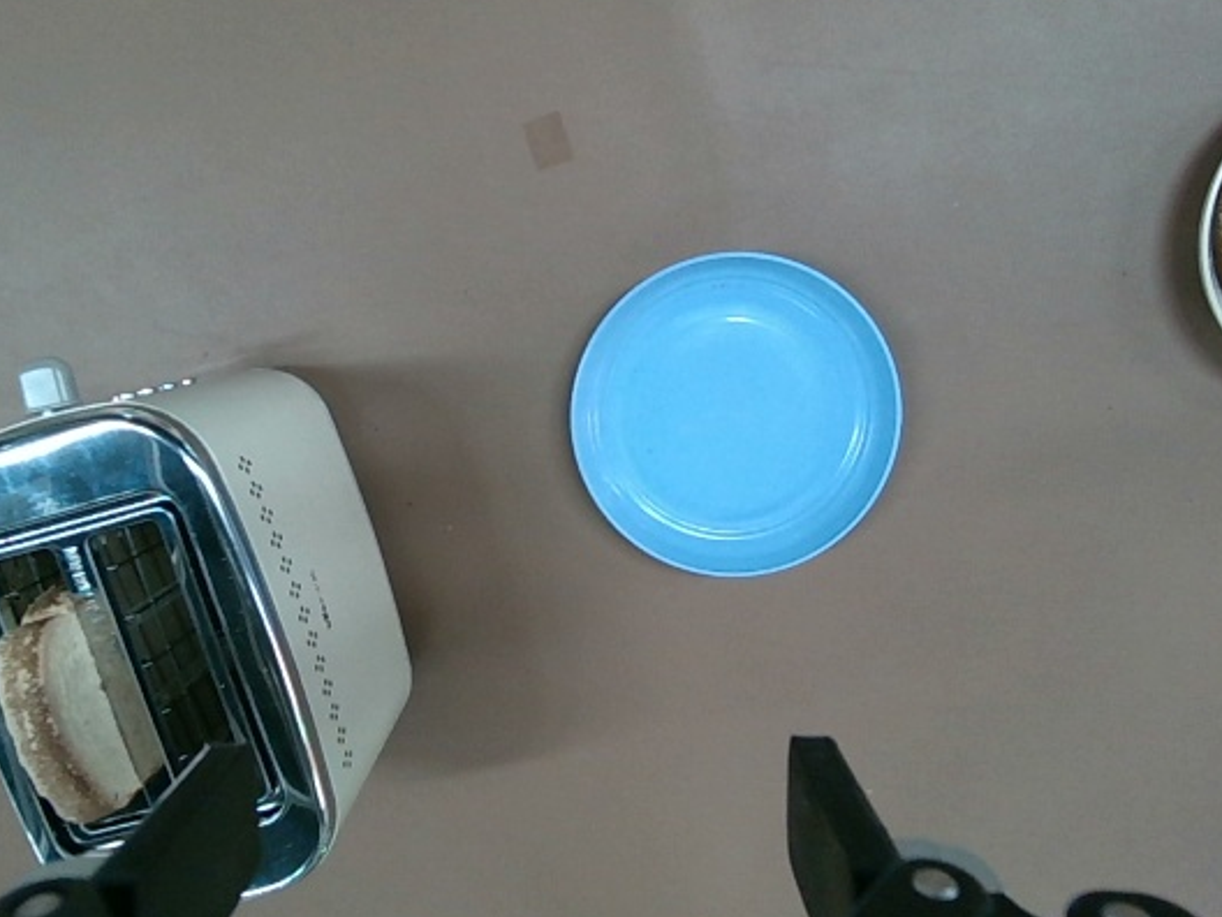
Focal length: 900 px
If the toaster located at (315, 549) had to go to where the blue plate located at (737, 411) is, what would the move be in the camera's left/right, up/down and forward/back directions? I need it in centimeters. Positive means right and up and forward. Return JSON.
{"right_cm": 23.8, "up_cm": 7.5, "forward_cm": 8.1}
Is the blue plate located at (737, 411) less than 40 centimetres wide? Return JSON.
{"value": true}
